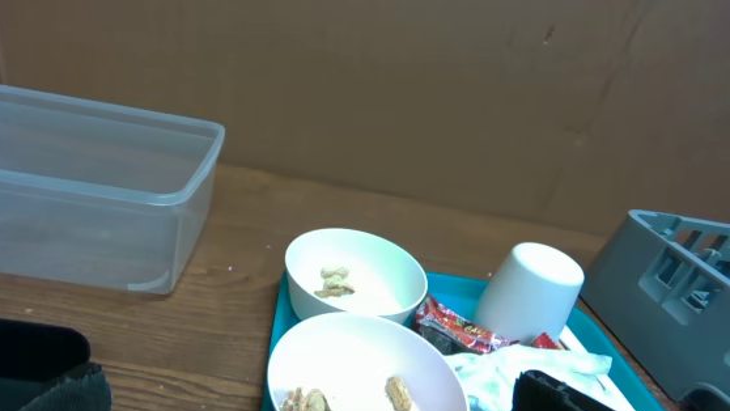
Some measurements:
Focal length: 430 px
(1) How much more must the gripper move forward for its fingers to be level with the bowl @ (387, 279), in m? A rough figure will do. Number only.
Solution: 0.27
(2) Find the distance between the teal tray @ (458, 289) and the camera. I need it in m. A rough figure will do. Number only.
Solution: 0.43
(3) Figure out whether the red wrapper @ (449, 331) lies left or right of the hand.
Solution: right
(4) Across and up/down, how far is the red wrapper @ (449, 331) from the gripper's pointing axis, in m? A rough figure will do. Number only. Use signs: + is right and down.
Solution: (+0.11, +0.14)
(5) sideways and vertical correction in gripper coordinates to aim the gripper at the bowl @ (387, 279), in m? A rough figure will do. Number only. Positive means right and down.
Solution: (+0.07, +0.14)
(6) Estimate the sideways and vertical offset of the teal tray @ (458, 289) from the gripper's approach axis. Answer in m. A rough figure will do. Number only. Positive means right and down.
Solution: (+0.15, +0.16)
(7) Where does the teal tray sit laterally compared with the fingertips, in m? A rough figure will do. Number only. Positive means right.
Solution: +0.15
